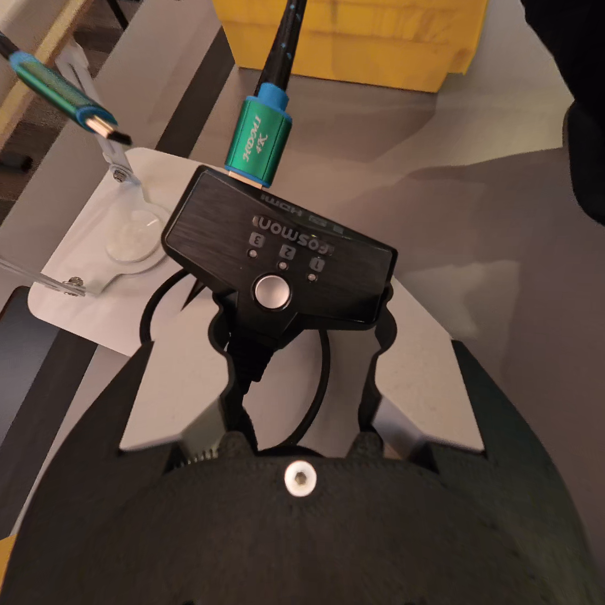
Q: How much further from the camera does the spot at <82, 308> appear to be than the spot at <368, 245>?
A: 15.3 centimetres.
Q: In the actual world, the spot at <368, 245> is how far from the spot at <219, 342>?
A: 7.3 centimetres.
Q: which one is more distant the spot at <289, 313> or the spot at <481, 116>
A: The spot at <481, 116>.
